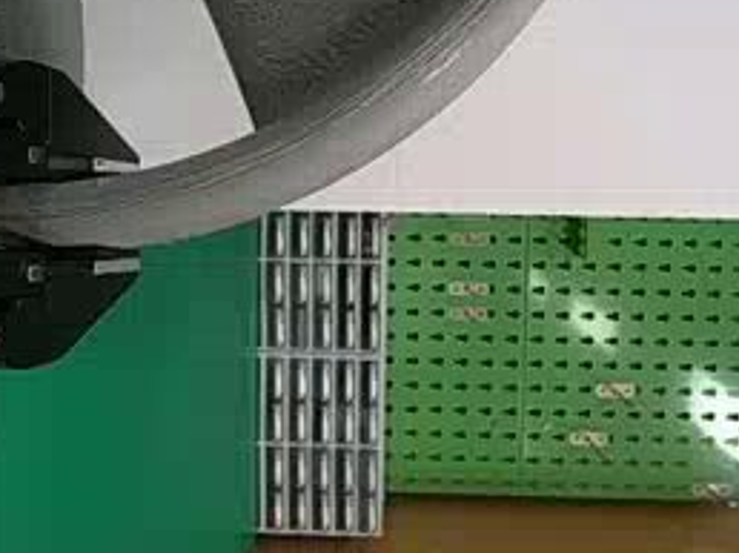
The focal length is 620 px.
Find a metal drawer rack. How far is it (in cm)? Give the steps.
Position in the image: (322, 368)
Endpoints: (258, 373), (381, 375)
Size in the image = sqrt((381 - 258)^2 + (375 - 373)^2) = 123 px
Real size ≈ 21.7 cm
Depth = focal length * real size / size in the image = 620 * 21.7 / 123 = 109.4 cm
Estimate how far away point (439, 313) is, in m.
1.238
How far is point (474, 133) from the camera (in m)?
0.354
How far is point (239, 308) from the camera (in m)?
0.968
